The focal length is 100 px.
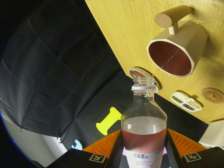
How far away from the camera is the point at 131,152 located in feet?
0.340

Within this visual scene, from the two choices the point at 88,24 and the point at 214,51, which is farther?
the point at 88,24

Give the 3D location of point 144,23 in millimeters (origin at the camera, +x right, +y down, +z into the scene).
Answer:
(75, -205, 237)

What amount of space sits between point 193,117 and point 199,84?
0.461m

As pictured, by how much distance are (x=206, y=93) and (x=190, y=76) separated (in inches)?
3.75

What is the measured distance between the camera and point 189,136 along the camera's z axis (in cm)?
44.0

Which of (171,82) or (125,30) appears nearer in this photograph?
(125,30)

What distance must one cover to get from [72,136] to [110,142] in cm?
127.4

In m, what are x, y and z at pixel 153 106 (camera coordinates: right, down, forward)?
(0.048, 0.031, 0.110)

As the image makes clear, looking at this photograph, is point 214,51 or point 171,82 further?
point 171,82

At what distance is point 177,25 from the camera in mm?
99

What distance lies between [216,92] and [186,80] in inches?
4.73

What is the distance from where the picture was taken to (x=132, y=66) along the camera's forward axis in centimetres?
58.4

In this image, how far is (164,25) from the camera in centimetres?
8.8

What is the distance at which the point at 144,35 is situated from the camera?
287mm

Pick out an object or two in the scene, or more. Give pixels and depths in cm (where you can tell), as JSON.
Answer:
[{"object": "pale cup", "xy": [177, 52]}, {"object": "white boxy appliance", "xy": [221, 134], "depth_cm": 15.3}, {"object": "small dish", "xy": [138, 73], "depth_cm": 54.7}, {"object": "round brown coaster", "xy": [213, 95], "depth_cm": 20.0}]

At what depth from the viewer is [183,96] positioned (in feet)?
1.148

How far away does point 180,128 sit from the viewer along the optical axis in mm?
512
